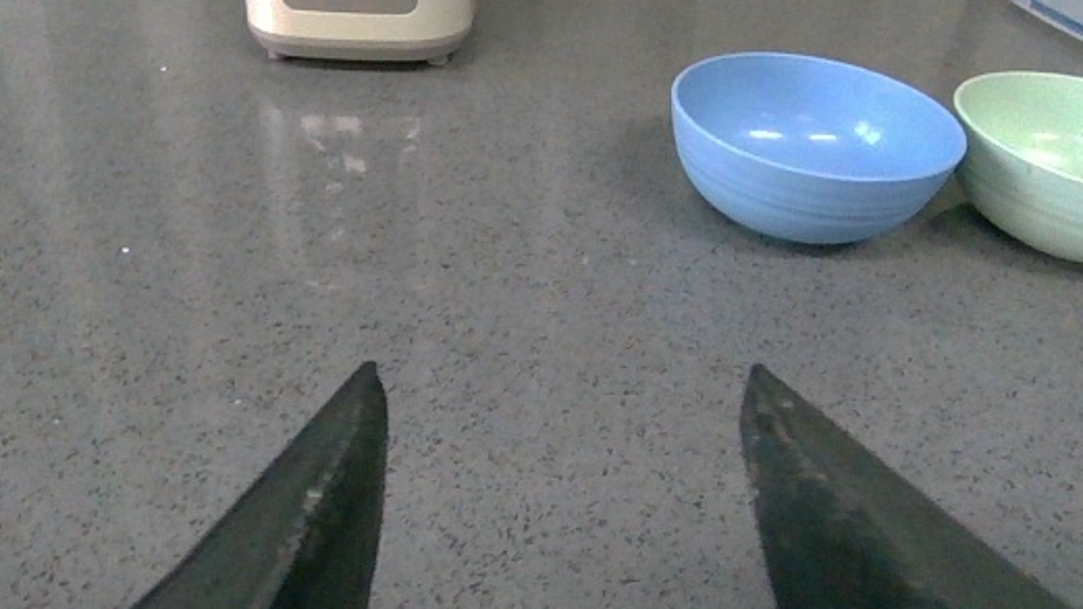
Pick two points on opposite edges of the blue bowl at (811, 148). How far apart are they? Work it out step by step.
Real size ≈ 11.5 cm
Edges: (673, 119), (943, 179)
Size in the image = sqrt((943 - 673)^2 + (179 - 119)^2) = 277 px
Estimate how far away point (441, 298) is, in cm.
35.3
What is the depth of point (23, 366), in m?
0.311
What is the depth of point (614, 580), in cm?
24.6
